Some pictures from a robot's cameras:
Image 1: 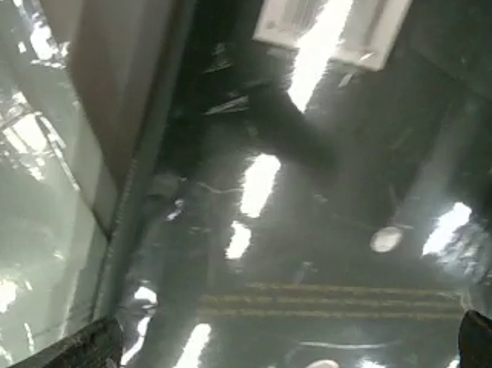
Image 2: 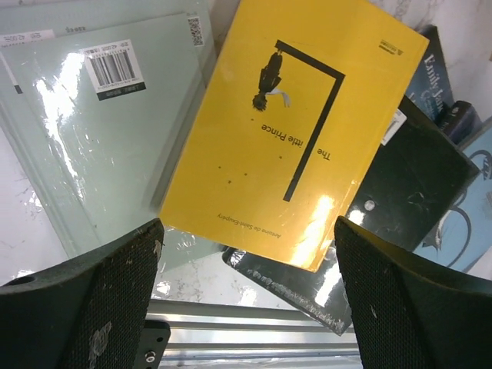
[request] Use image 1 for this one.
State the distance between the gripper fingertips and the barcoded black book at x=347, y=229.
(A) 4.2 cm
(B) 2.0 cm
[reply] (A)
